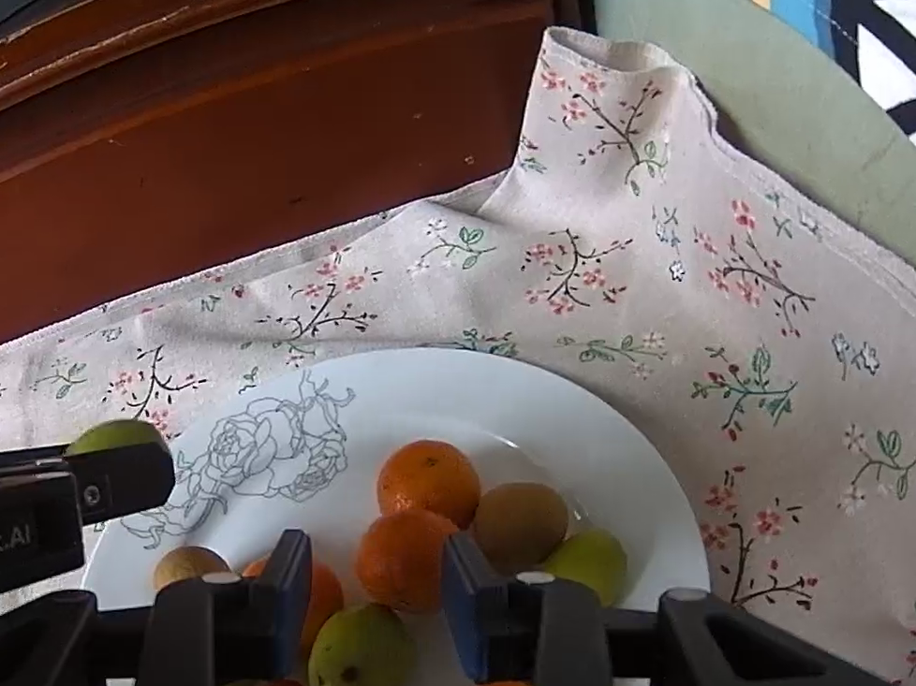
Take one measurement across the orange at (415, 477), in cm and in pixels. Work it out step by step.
Real size ~ 3.2 cm
Opposite edges: (379, 471), (481, 490)
Size in the image = sqrt((481 - 379)**2 + (490 - 471)**2) = 104 px
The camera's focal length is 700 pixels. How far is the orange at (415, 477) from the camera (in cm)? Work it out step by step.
Distance from the camera = focal length * real size / size in the image = 700 * 3.2 / 104 = 21.5 cm
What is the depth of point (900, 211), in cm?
14.4
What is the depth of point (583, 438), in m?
0.229
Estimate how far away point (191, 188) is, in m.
0.315
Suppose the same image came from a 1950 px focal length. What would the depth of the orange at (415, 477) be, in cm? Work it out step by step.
Distance from the camera = focal length * real size / size in the image = 1950 * 3.2 / 104 = 60.0 cm
